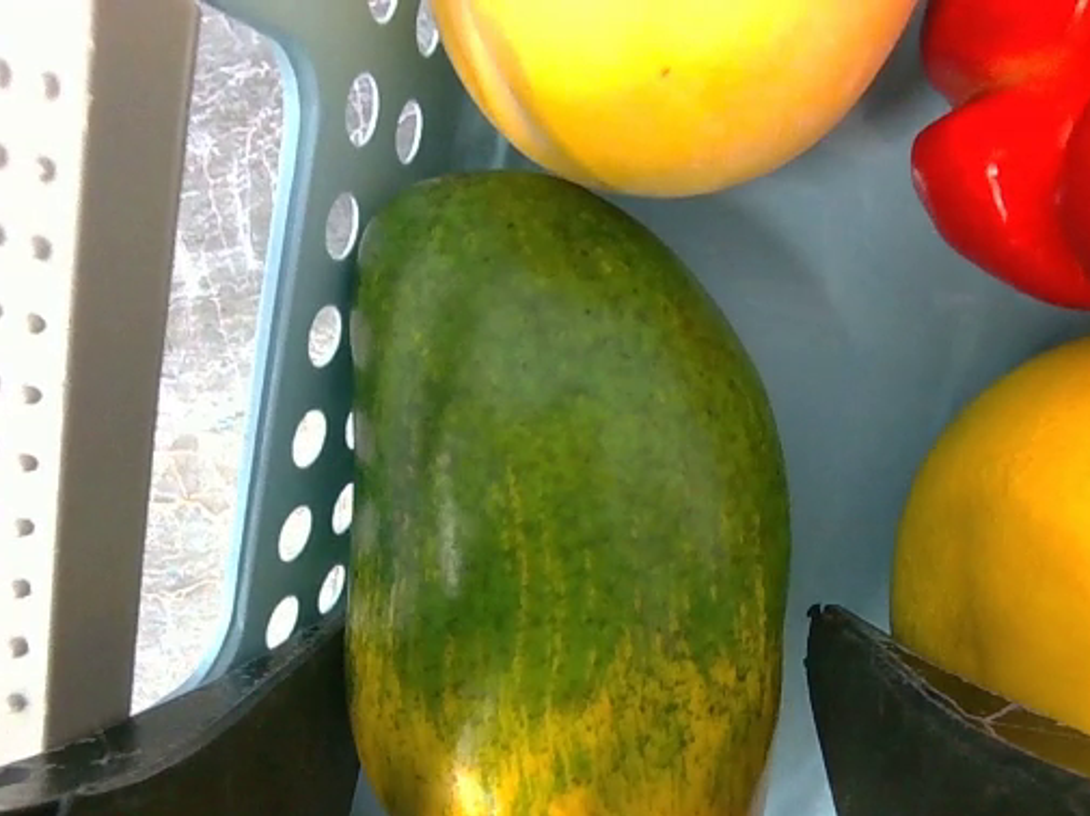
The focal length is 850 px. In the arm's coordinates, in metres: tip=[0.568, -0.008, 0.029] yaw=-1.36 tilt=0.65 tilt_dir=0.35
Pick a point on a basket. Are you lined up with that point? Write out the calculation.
Basket: pixel (870, 329)
Where the gripper would land if lowered vertically: (589, 616)
Offset right in the image ≈ 0.046 m
Offset up in the image ≈ 0.049 m
Image right, in the arm's axes = (cos(yaw), sin(yaw)) = (cos(-1.36), sin(-1.36)) = (0.209, -0.978)
Image up, in the arm's axes = (-sin(yaw), cos(yaw)) = (0.978, 0.209)
Move = offset right · image right + offset up · image up = 0.046 · (0.209, -0.978) + 0.049 · (0.978, 0.209) = (0.058, -0.035) m
New position = tip + move = (0.568, -0.008) + (0.058, -0.035) = (0.626, -0.043) m
Distance to move = √(0.058² + (-0.035)²) = 0.068 m
Lined up (within 0.02 m)? 0.068 ≥ 0.02, so no
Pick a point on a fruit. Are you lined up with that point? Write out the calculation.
Fruit: pixel (568, 529)
Where the gripper would land if lowered vertically: (589, 616)
Offset right in the image ≈ 0.003 m
Offset up in the image ≈ 0.027 m
Image right, in the arm's axes = (cos(yaw), sin(yaw)) = (cos(-1.36), sin(-1.36)) = (0.209, -0.978)
Image up, in the arm's axes = (-sin(yaw), cos(yaw)) = (0.978, 0.209)
Move = offset right · image right + offset up · image up = 0.003 · (0.209, -0.978) + 0.027 · (0.978, 0.209) = (0.027, 0.003) m
New position = tip + move = (0.568, -0.008) + (0.027, 0.003) = (0.595, -0.005) m
Distance to move = √(0.027² + 0.003²) = 0.027 m
Lined up (within 0.02 m)? 0.027 ≥ 0.02, so no
